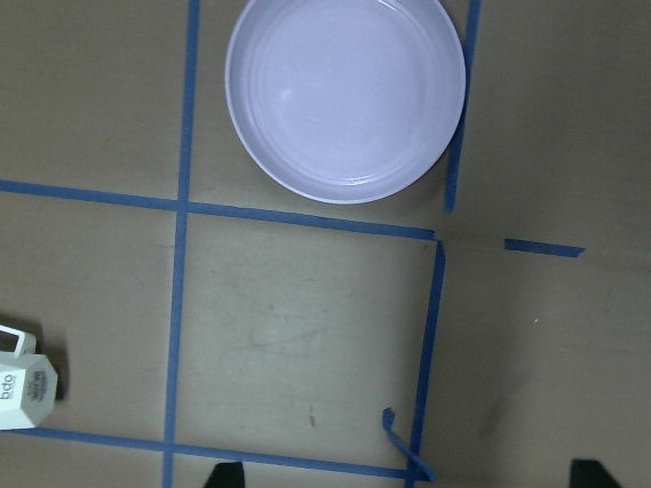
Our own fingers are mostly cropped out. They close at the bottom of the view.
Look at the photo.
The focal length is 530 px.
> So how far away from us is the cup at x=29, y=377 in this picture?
461 millimeters
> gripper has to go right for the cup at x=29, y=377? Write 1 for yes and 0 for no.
0
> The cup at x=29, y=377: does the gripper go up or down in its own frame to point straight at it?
down
